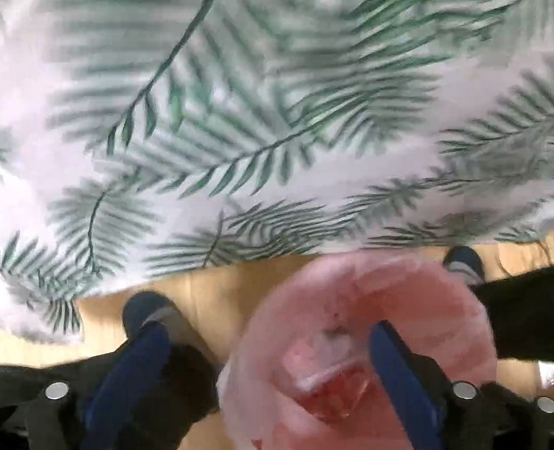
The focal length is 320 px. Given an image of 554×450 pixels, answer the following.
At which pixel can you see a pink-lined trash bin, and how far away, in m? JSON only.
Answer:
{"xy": [373, 280], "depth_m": 0.398}

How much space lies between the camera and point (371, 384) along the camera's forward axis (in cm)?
51.7

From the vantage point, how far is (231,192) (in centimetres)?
19.8

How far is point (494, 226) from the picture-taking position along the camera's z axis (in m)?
0.317

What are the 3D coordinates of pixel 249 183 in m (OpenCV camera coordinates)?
(-0.016, -0.025, 0.192)

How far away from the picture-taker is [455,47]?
0.106 meters

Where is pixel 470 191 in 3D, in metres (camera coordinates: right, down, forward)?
(0.161, -0.030, 0.233)

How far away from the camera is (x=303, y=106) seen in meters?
0.140

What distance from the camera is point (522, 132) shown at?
6.18 inches

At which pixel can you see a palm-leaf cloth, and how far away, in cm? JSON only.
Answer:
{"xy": [210, 86], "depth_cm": 12.1}

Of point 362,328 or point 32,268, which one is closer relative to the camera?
point 32,268

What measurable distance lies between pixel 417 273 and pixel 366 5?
336mm

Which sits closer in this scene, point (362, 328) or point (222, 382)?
point (222, 382)

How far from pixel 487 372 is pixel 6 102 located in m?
0.492

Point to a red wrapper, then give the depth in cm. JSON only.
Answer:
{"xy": [336, 395], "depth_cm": 51.1}

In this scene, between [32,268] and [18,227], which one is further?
[32,268]

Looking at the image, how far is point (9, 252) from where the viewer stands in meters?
0.175

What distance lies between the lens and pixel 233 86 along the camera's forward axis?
0.404 feet

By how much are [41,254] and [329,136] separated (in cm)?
21.3

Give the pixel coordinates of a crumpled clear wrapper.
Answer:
(328, 348)

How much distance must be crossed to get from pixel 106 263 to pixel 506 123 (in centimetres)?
30.0
